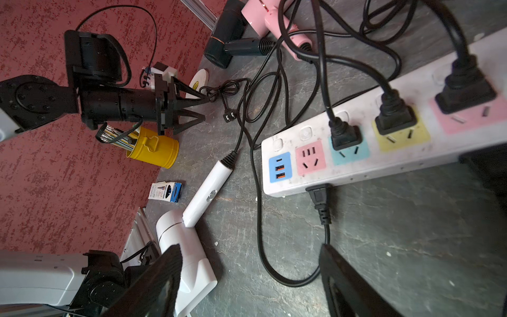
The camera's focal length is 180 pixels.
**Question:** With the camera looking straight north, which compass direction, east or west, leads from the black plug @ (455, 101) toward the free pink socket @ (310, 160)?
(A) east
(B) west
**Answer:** B

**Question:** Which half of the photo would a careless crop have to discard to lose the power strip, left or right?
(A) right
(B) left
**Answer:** A

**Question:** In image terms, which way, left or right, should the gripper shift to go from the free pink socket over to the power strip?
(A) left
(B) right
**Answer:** B

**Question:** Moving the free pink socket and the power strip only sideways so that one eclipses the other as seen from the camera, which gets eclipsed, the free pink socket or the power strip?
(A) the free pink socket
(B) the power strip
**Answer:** A

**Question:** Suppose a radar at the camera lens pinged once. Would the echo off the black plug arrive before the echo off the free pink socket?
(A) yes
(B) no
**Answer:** A

